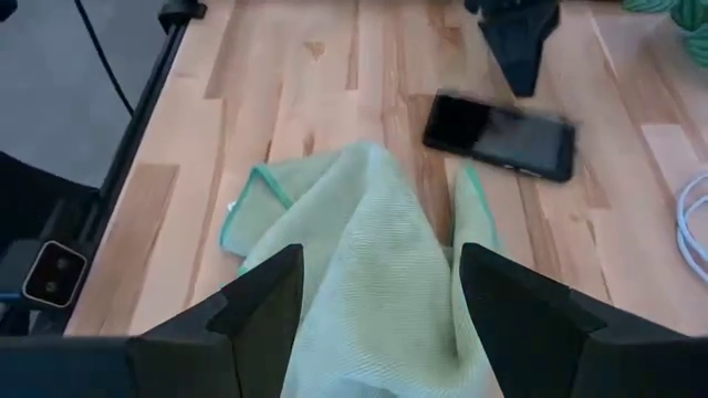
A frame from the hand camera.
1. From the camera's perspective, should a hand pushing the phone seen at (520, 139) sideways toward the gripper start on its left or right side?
right
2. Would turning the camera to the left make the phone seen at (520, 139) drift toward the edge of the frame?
yes
